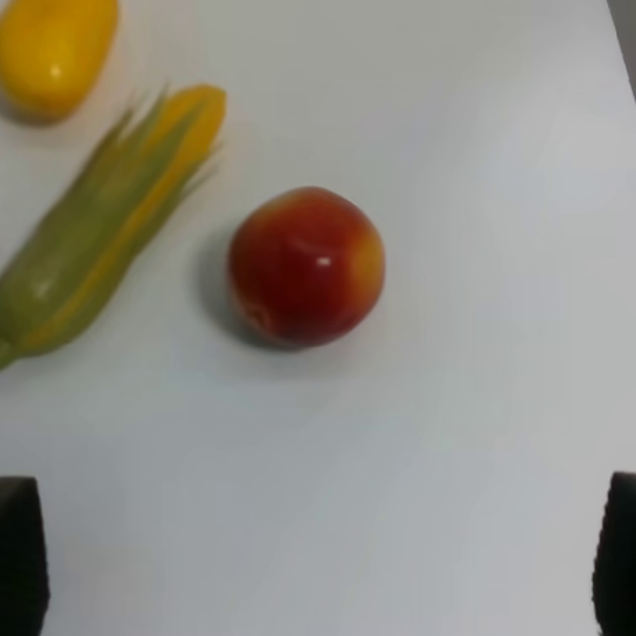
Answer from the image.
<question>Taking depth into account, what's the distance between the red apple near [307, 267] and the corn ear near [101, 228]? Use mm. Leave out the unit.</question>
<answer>110</answer>
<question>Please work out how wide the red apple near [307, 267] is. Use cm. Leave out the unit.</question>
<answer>7.8</answer>
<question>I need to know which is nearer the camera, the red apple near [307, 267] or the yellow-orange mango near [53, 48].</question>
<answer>red apple</answer>
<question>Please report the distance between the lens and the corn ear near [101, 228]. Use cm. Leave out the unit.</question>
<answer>42.5</answer>
